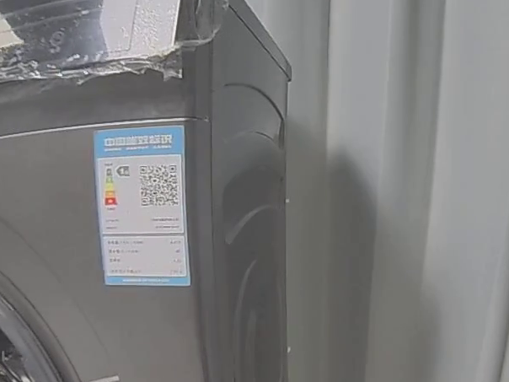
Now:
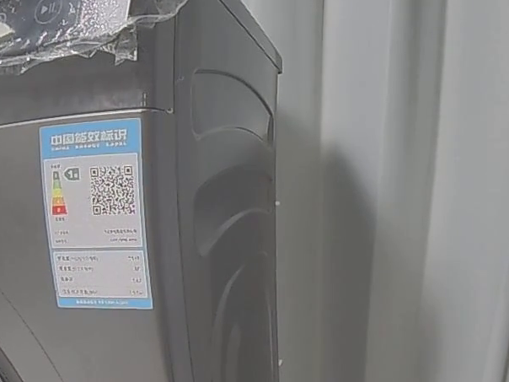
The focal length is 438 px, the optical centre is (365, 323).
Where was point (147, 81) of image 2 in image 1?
[188, 94]
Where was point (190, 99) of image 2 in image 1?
[220, 109]
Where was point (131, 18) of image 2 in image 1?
[177, 43]
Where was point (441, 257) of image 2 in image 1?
[440, 253]
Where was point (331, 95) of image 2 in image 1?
[337, 100]
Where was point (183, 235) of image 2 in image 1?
[214, 225]
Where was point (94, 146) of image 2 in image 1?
[143, 148]
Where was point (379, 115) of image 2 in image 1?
[382, 119]
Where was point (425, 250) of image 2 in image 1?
[425, 246]
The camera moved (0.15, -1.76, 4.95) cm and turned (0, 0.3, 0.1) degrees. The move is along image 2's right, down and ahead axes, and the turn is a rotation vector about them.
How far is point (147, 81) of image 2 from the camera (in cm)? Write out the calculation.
Match in image 1: (188, 94)
Lens distortion: too large to triangulate
Depth ≈ 20.4 cm
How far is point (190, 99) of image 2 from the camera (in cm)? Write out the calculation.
Match in image 1: (220, 109)
Lens distortion: too large to triangulate
Depth ≈ 25.3 cm
